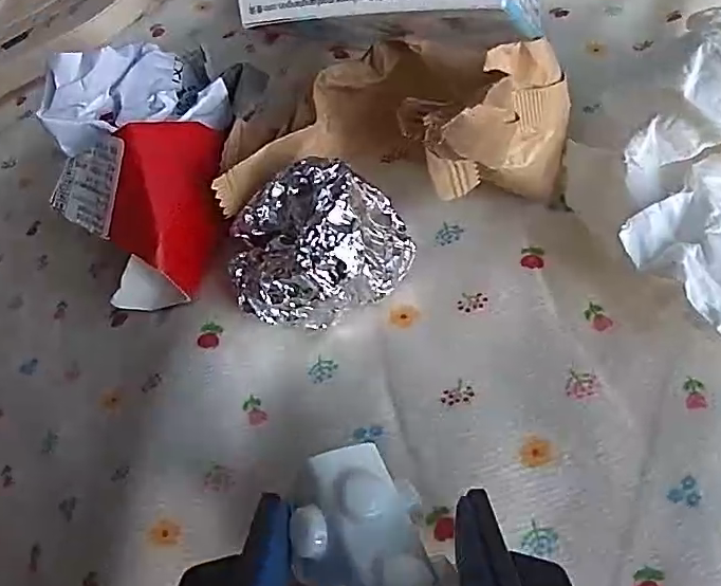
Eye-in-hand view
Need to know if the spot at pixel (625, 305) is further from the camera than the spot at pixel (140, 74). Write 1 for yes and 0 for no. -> 0
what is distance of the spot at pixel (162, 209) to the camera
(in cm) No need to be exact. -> 17 cm or so.
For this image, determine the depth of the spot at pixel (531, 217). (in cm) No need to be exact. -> Roughly 17 cm from the viewpoint.
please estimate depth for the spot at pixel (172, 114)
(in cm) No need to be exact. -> Close to 19 cm.
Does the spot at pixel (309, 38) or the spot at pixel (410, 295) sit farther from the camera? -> The spot at pixel (309, 38) sits farther back.
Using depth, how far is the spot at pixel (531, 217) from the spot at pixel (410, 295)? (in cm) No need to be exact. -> About 4 cm.
